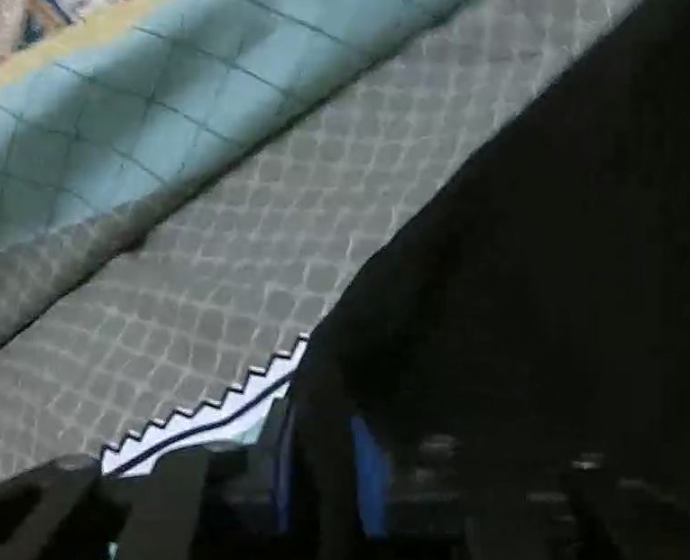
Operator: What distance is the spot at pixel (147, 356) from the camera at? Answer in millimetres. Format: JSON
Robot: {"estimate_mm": 220}
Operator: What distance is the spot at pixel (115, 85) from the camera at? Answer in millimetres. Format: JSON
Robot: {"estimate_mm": 257}
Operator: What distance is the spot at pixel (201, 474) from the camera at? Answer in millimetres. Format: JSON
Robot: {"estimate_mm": 91}
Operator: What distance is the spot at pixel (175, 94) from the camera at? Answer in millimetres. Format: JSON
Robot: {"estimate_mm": 259}
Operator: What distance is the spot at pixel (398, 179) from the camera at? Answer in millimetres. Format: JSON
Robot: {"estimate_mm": 210}
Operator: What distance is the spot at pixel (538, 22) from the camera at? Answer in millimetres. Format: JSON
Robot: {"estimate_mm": 219}
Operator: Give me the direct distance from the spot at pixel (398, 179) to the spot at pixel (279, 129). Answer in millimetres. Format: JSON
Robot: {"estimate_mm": 69}
